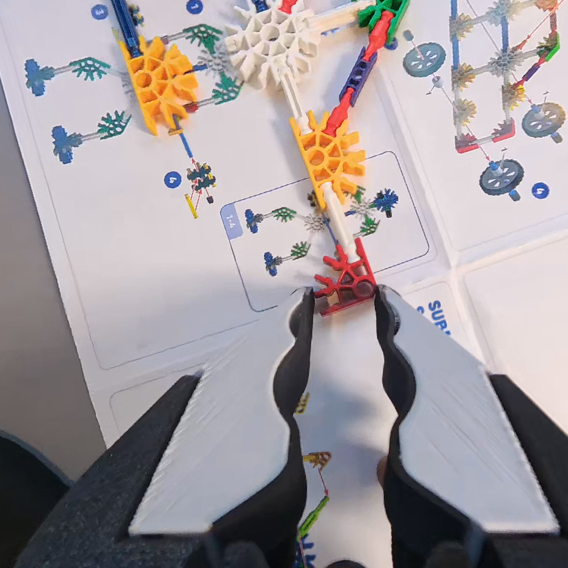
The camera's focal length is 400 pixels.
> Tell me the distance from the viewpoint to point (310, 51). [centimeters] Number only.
17.6
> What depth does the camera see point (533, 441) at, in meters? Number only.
0.067
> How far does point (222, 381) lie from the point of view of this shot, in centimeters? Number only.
9.4
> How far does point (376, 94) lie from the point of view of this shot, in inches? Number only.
6.7
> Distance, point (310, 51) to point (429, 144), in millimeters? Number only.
61
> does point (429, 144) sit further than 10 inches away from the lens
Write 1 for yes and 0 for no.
0
